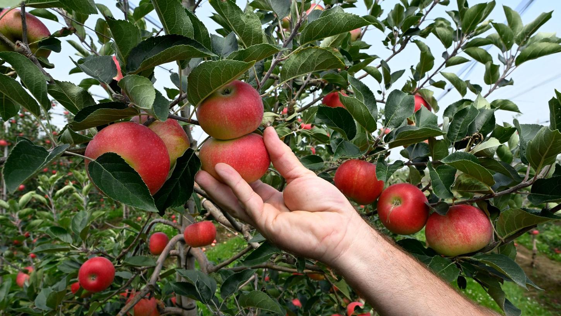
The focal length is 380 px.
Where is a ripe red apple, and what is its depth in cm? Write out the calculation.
Pixel: (133, 151)
Opposite edges: (98, 133), (168, 170)
Apparent size = √((168 - 98)² + (170 - 133)²) = 79 px
Physical size ≈ 8.1 cm
Depth = focal length · physical size / apparent size = 380 · 8.1 / 79 = 39.0 cm
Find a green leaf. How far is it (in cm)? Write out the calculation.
Pixel: (164, 52)
Opposite edges: (128, 59), (202, 45)
Apparent size = √((202 - 128)² + (59 - 45)²) = 75 px
Physical size ≈ 7.3 cm
Depth = focal length · physical size / apparent size = 380 · 7.3 / 75 = 37.0 cm
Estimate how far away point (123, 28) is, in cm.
36.2
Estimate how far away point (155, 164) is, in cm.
39.3
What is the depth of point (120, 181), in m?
0.346
